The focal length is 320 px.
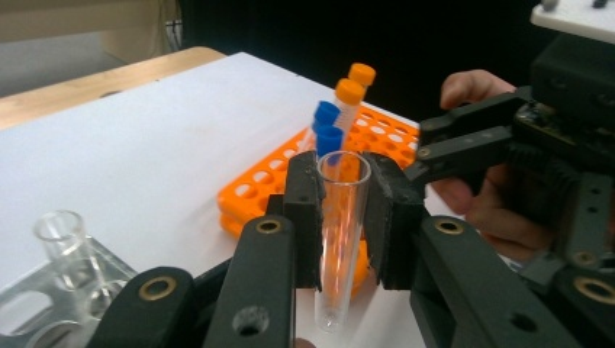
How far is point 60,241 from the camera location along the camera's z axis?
0.391 ft

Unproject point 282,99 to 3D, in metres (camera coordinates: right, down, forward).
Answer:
(-0.036, -0.112, 0.476)

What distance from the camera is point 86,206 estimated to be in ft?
0.864

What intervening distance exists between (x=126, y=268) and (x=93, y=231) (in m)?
0.121

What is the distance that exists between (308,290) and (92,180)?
0.220 m

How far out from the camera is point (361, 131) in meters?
0.349

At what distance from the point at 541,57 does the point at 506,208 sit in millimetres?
89

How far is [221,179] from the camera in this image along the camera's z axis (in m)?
0.320

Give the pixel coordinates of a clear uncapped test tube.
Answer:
(337, 239)

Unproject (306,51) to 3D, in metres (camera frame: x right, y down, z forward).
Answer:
(0.003, -0.467, 1.201)

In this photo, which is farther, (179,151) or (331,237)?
(179,151)

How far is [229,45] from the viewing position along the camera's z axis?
54.96 inches

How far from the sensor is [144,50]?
1683 millimetres

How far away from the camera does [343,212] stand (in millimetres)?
86

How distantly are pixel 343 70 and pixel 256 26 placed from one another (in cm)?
43.7

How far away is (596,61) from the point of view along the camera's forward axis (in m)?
0.133

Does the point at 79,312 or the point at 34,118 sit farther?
the point at 34,118

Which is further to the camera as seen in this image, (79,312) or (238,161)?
(238,161)
